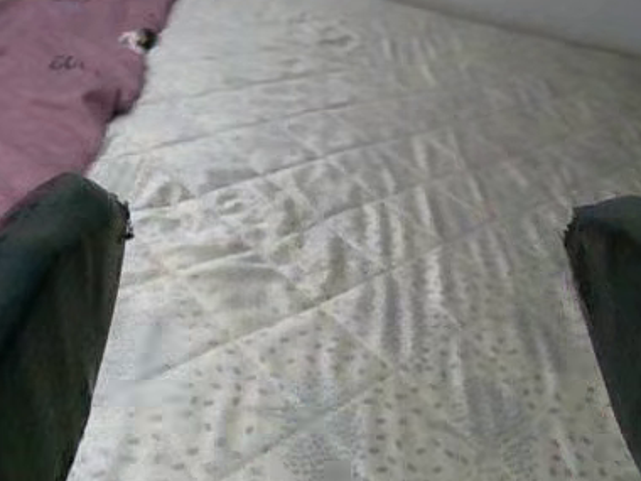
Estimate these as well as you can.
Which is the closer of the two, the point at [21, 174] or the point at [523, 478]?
point at [523, 478]
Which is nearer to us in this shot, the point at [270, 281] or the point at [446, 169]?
point at [270, 281]
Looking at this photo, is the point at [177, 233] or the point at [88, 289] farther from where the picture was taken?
point at [177, 233]
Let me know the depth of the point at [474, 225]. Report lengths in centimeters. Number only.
80.5
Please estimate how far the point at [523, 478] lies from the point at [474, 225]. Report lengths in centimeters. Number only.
32.9
